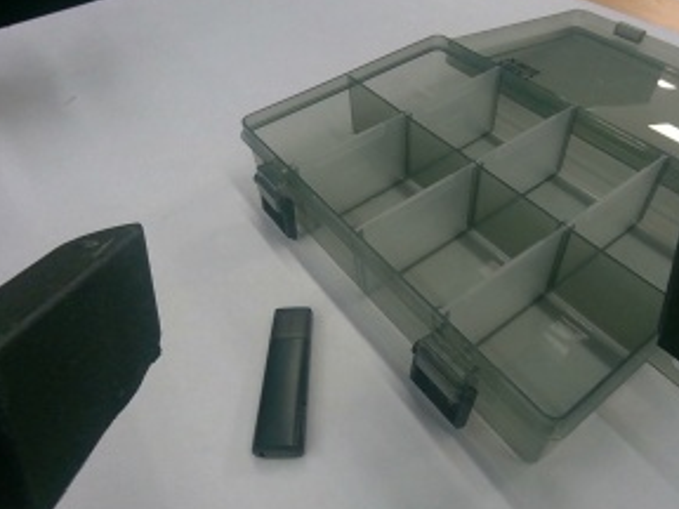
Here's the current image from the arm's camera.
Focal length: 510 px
Input: How wide is the small black USB stick @ (284, 380) from the gripper's point of view?
Output: 1.7 cm.
Input: Next: the smoky compartment box @ (484, 239) or the small black USB stick @ (284, 380), which is closer to the camera?
Output: The small black USB stick.
Input: Measure how far the small black USB stick @ (284, 380) and the smoky compartment box @ (484, 239) are from each other.
Output: 11.3 cm.
